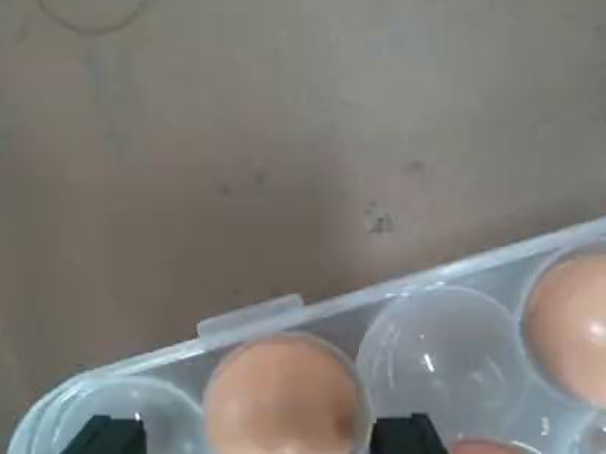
Operator: which of the end egg @ [283, 412] and the surface at [219, 112] does the camera see from farther away
Robot: The surface at [219, 112].
Operator: depth from camera for the surface at [227, 250]
A rough figure will do.
Robot: 7 inches.
Operator: Is the surface at [430, 109] less than 10 inches away from where the picture was taken? Return a boolean.
Robot: True
Operator: Assess if the surface at [546, 165] is at a larger distance from the camera than the surface at [244, 425]. Return a boolean.
Robot: True
Operator: How far from the camera would you say the surface at [259, 19] is? A rough figure will do.
Robot: 7 inches.
